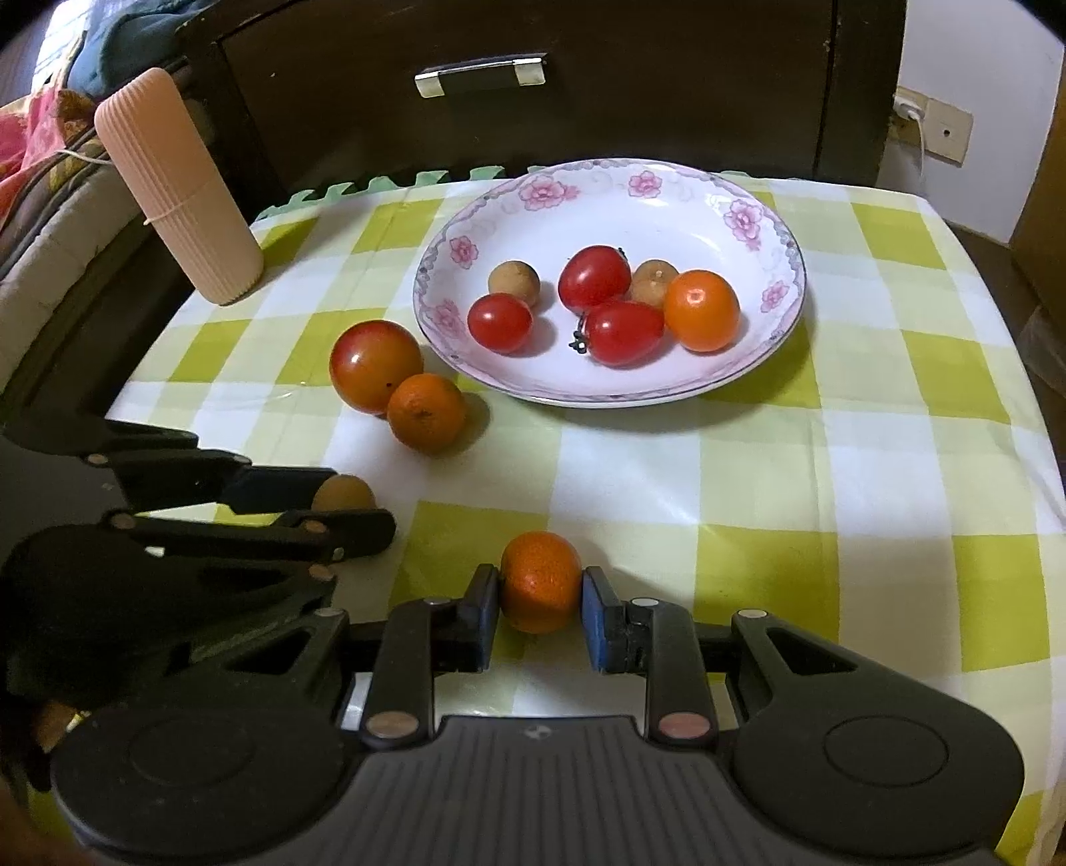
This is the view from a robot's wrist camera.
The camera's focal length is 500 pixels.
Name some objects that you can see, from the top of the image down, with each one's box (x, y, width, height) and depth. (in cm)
white floral plate: [413, 159, 393, 249]; 24.4 cm
red cherry tomato: [558, 245, 74, 70]; 20.9 cm
orange tomato: [663, 270, 77, 82]; 18.3 cm
red cherry tomato: [467, 294, 66, 60]; 20.5 cm
red cherry tomato: [572, 300, 92, 66]; 19.4 cm
orange tomato: [329, 320, 95, 95]; 20.2 cm
orange tomato: [500, 532, 81, 102]; 13.4 cm

